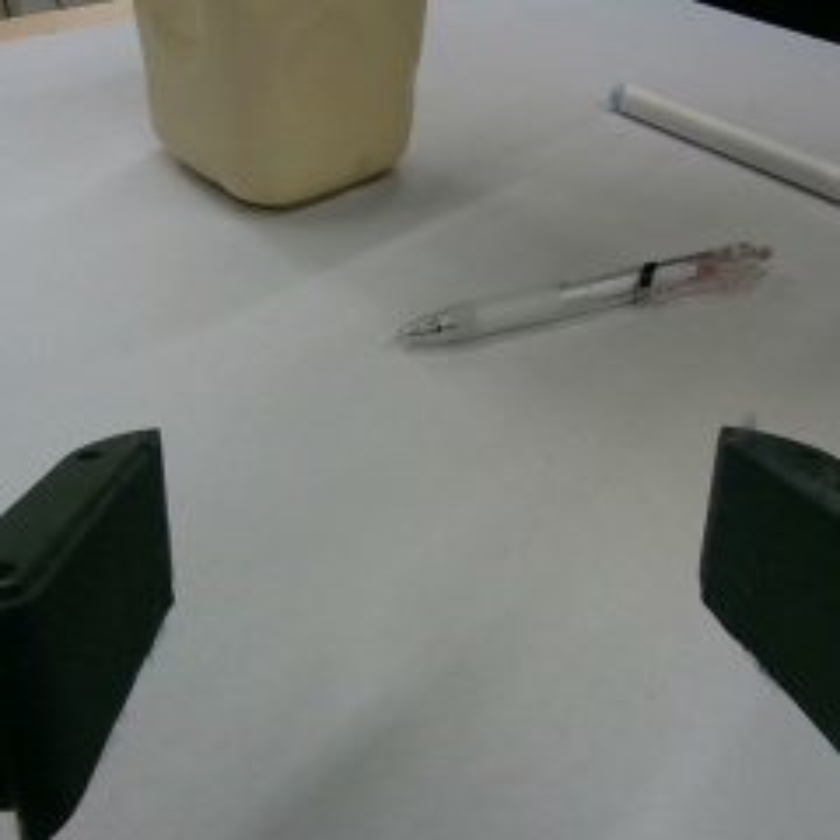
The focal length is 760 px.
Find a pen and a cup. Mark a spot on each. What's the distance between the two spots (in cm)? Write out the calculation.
Pen: pixel (589, 295), depth ≈ 24.9 cm
Cup: pixel (281, 89), depth ≈ 24.1 cm
Offset in the image plane ≈ 11.9 cm
Depth offset = 24.9 - 24.1 = 0.8 cm
Straight-line distance = √(offset in the image plane² + depth offset²) = √(11.9² + 0.8²) = 11.9 cm
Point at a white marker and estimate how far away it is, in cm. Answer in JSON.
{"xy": [764, 155], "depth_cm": 33.5}
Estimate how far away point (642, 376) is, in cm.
23.0
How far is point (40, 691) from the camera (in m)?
0.066
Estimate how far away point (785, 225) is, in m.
0.307
